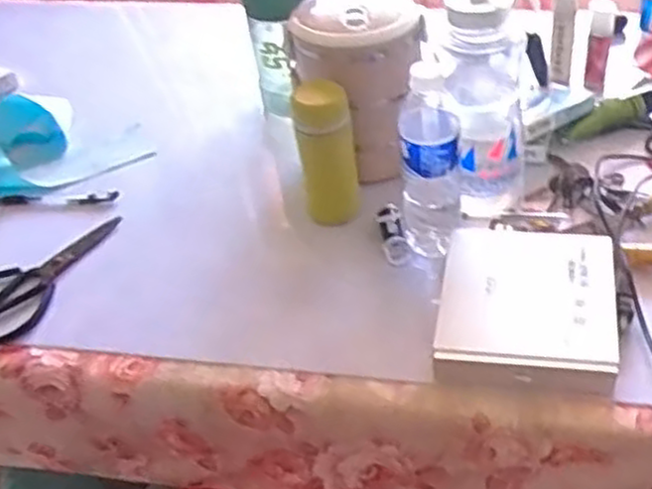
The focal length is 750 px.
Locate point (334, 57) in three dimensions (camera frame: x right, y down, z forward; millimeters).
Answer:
(10, -205, 822)

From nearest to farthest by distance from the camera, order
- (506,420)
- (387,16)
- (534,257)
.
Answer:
(506,420), (534,257), (387,16)

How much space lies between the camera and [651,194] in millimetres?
799

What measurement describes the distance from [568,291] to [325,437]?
0.27 meters

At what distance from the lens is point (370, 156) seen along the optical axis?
2.970 feet

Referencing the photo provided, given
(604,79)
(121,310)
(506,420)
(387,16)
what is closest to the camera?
(506,420)

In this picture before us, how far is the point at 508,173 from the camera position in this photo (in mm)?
809

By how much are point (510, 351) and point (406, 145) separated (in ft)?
0.71

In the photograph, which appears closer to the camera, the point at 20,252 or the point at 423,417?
the point at 423,417

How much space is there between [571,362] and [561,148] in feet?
1.19

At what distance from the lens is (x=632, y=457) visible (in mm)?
641

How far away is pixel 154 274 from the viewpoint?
932 millimetres

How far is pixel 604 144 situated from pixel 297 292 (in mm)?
442

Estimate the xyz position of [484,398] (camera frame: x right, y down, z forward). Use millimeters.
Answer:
(142, 137, 666)

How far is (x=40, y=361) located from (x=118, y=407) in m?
0.09

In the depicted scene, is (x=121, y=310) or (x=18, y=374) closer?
(x=18, y=374)

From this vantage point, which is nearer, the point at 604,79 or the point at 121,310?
the point at 121,310

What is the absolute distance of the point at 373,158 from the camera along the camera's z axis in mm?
906

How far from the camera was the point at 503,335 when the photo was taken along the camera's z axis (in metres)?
0.67

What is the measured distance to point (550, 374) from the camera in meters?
0.65

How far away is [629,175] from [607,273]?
211mm

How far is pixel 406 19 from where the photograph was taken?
31.78 inches

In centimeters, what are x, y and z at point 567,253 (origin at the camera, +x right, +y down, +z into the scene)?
(23.9, 0.9, 72.5)
